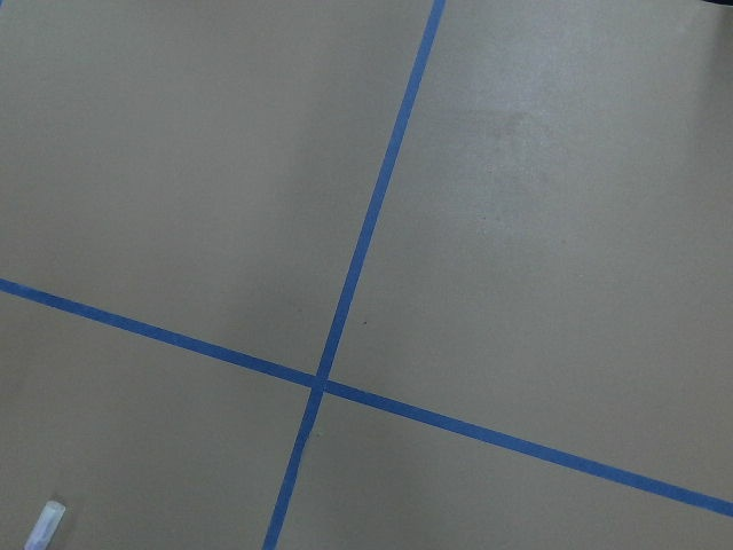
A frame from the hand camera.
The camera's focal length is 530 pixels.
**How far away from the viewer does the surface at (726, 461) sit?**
around 39.7 centimeters

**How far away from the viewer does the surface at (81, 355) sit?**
around 44.1 centimeters

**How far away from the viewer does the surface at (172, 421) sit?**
around 42.9 centimeters

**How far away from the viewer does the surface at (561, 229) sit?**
around 43.0 centimeters

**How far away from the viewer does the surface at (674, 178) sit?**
around 42.9 centimeters

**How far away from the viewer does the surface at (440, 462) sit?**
around 41.1 centimeters

